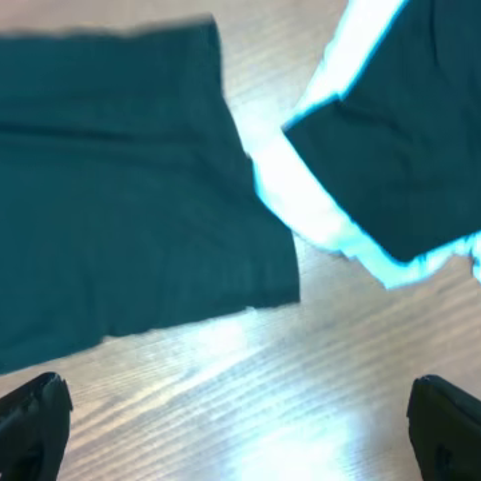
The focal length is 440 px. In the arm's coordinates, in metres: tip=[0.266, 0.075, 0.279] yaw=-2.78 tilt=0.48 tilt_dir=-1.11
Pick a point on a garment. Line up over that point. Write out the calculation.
Garment: at (44, 221)
Going straight down, the gripper lands at: (257, 294)
Error right in the image: about -0.196 m
Error up in the image: about 0.066 m
Image right, in the arm's axes = (cos(yaw), sin(yaw)) = (cos(-2.78), sin(-2.78)) = (-0.935, -0.354)
Image up, in the arm's axes = (-sin(yaw), cos(yaw)) = (0.354, -0.935)
Move = error right * image right + error up * image up = -0.196 * (-0.935, -0.354) + 0.066 * (0.354, -0.935) = (0.207, 0.008) m
New position = tip + move = (0.266, 0.075) + (0.207, 0.008) = (0.473, 0.083) m
Length of the move = sqrt(0.207^2 + 0.008^2) = 0.207 m
Already lined up (within 0.02 m)? 0.207 >= 0.02, so no
